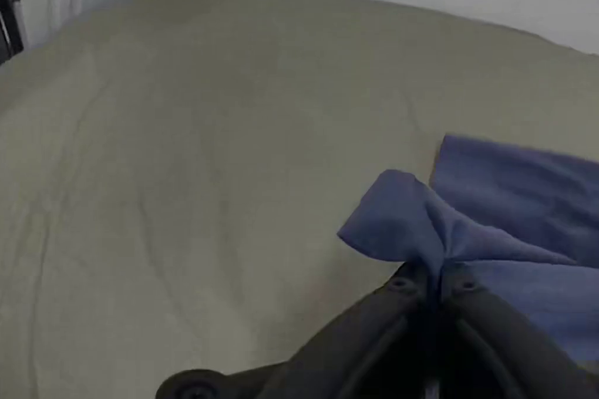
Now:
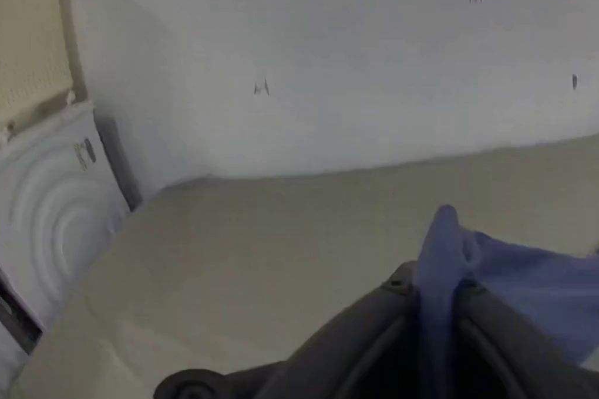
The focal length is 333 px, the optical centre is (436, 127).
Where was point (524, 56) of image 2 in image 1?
out of view
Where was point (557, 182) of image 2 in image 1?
[583, 73]
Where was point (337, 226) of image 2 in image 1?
[359, 21]
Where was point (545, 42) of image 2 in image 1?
out of view
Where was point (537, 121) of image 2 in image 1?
[579, 29]
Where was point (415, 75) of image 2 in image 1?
out of view
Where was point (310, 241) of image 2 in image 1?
[328, 21]
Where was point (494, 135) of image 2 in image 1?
[535, 24]
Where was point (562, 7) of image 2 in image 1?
out of view
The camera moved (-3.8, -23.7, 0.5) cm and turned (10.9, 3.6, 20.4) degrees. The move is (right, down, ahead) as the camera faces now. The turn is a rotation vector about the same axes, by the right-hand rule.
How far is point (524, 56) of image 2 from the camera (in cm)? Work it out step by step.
Match in image 1: out of view, so can't triangulate
Estimated depth ≈ 98.1 cm
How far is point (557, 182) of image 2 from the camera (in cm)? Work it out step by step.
Match in image 1: (583, 73)
Lens distortion: too large to triangulate
Estimated depth ≈ 81.2 cm
